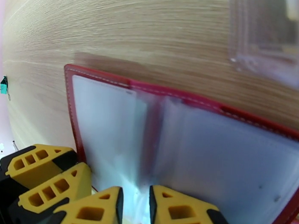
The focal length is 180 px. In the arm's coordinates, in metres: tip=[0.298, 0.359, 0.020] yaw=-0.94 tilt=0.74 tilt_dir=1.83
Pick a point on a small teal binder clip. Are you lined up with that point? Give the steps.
Small teal binder clip: pixel (3, 85)
Spot straight below the gripper: (146, 186)
Error right in the image ~ -0.428 m
Error up in the image ~ 0.035 m
Image right, in the arm's axes = (cos(yaw), sin(yaw)) = (cos(-0.94), sin(-0.94)) = (0.590, -0.808)
Image up, in the arm's axes = (-sin(yaw), cos(yaw)) = (0.808, 0.590)
Move = error right * image right + error up * image up = -0.428 * (0.590, -0.808) + 0.035 * (0.808, 0.590) = (-0.224, 0.366) m
Target = tip + move = (0.298, 0.359) + (-0.224, 0.366) = (0.074, 0.725) m
Distance to move = sqrt((-0.224)**2 + 0.366**2) = 0.429 m
Lined up (within 0.02 m)? 0.429 >= 0.02, so no
